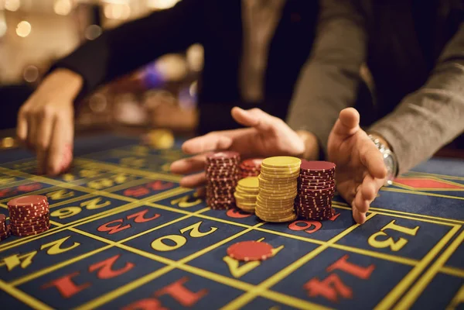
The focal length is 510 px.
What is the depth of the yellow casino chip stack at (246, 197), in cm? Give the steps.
Endpoints: (250, 176), (244, 211)
Real size ≈ 4.1 cm
Apparent size = √((250 − 244)² + (211 − 176)²) = 36 px
Distance = focal length × real size / apparent size = 510 × 4.1 / 36 = 58.1 cm
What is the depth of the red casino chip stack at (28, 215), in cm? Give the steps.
Endpoints: (8, 215), (49, 215)
Real size ≈ 4.3 cm
Apparent size = 49 − 8 = 41 px
Distance = focal length × real size / apparent size = 510 × 4.3 / 41 = 53.5 cm
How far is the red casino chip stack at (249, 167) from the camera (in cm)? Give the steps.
Endpoints: (239, 167), (260, 167)
Real size ≈ 2.7 cm
Apparent size = 260 − 239 = 21 px
Distance = focal length × real size / apparent size = 510 × 2.7 / 21 = 65.6 cm
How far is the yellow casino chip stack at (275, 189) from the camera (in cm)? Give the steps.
Endpoints: (281, 156), (274, 222)
Real size ≈ 7.3 cm
Apparent size = √((281 − 274)² + (222 − 156)²) = 66 px
Distance = focal length × real size / apparent size = 510 × 7.3 / 66 = 56.4 cm
